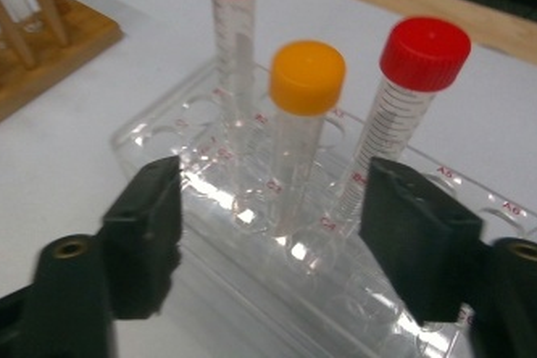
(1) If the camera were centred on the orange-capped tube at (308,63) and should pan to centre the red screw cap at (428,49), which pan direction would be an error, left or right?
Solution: Left
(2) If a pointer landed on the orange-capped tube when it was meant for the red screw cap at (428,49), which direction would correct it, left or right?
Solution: Right
